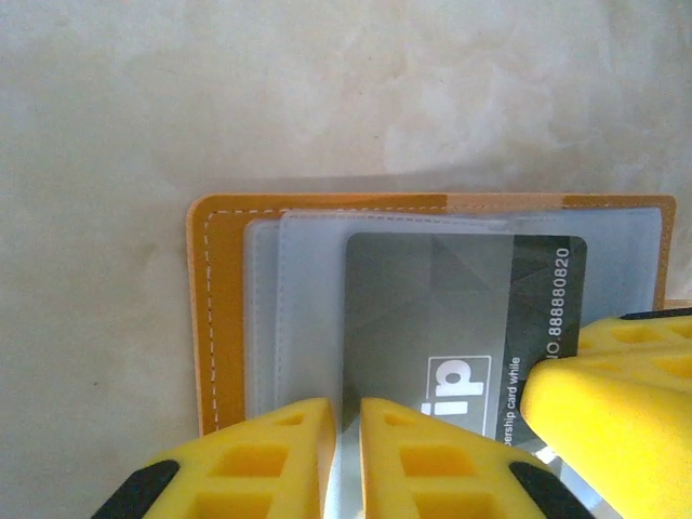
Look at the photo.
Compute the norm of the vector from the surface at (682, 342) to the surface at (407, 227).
7.0 centimetres.
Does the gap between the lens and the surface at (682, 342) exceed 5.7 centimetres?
Yep.
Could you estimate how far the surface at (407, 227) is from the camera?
9.2 centimetres.
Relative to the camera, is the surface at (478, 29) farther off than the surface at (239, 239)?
Yep.
